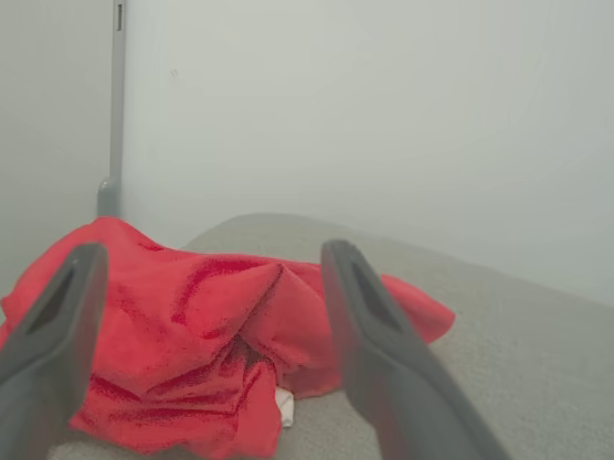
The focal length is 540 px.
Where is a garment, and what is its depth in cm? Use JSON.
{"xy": [212, 338], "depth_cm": 27.6}
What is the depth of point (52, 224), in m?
0.817
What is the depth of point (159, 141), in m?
0.874
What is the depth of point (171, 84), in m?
0.826
